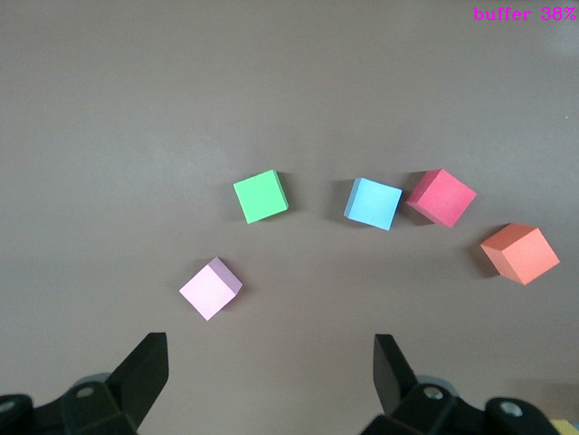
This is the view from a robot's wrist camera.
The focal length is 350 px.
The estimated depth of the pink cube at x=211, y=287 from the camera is 51.4 centimeters.
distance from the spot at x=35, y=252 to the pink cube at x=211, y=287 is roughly 31.6 centimeters
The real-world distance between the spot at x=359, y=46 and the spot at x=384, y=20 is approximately 5.4 centimeters.
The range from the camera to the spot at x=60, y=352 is 59.1 centimeters.
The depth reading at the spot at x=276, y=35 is 53.2 centimeters.
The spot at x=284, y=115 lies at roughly 54.4 centimeters from the camera.
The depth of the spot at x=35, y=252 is 57.6 centimeters.
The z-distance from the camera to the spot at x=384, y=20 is 52.6 centimeters.
